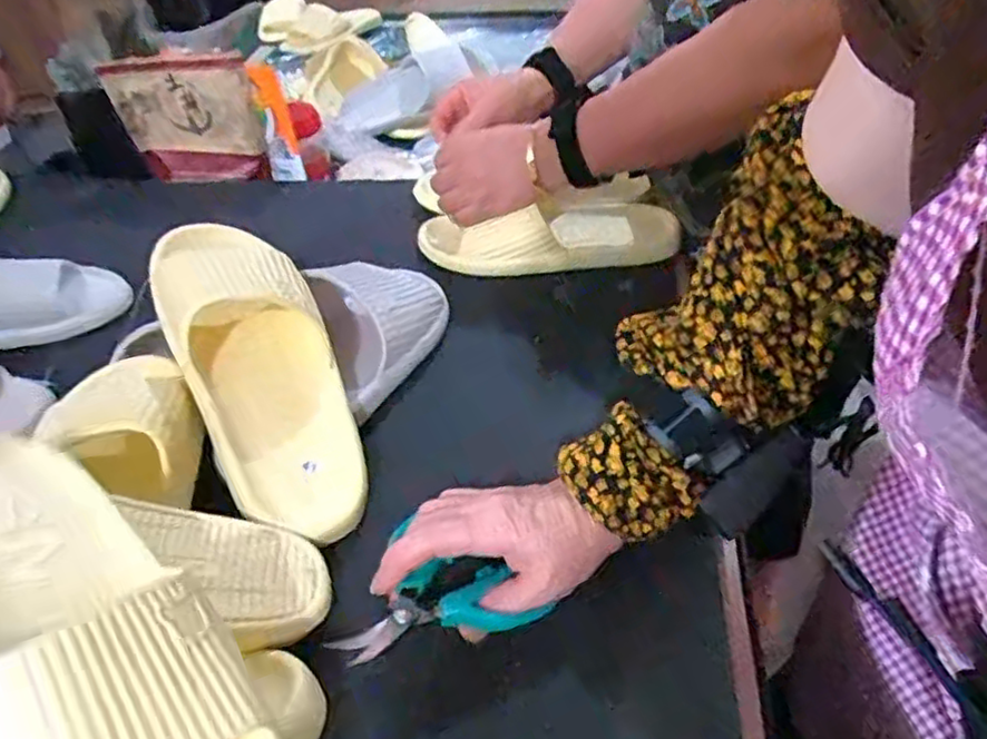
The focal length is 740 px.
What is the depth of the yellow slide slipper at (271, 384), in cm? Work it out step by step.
Edges: (202, 223), (330, 543)
Real span across the line of sight ≈ 23.3 cm
Span in pixels = √((330 - 202)² + (543 - 223)²) = 345 px
Distance = focal length · real span / span in pixels = 740 · 23.3 / 345 = 50.0 cm
